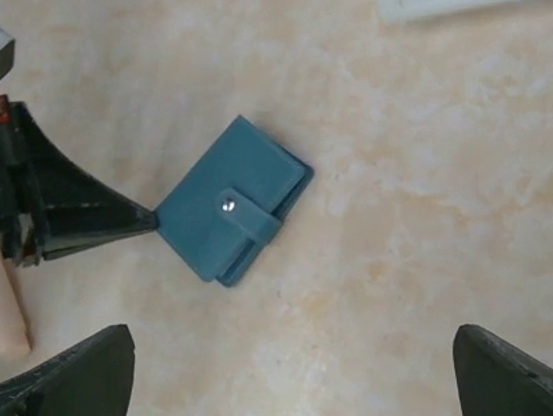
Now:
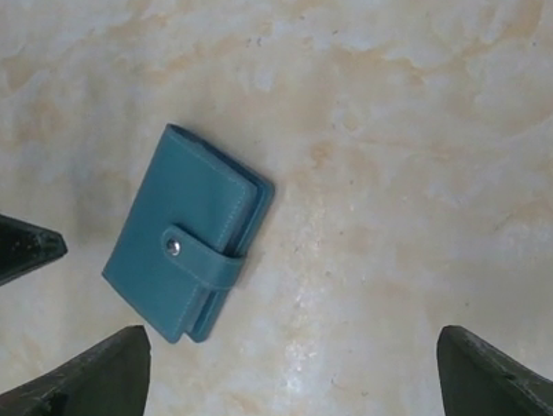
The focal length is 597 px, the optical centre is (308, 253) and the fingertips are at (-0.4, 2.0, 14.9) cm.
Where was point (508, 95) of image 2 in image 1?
[535, 245]
